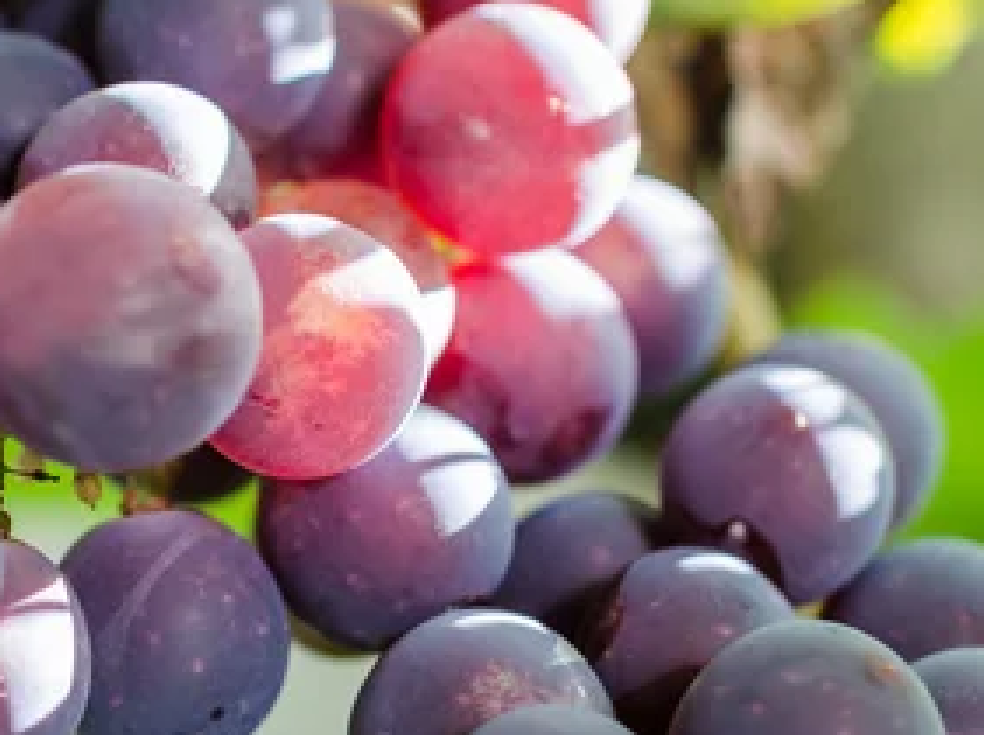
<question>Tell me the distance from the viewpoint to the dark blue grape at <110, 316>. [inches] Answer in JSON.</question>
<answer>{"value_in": 7.3}</answer>
